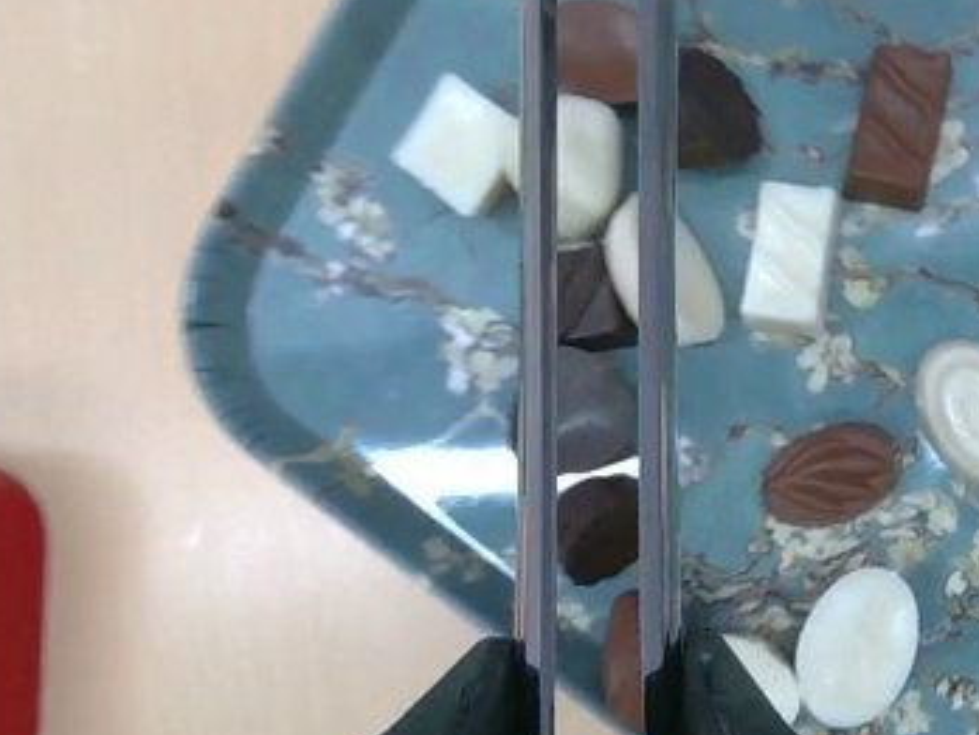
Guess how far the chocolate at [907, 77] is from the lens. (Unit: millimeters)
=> 260 millimeters
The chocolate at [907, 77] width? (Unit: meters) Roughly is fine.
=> 0.02 meters
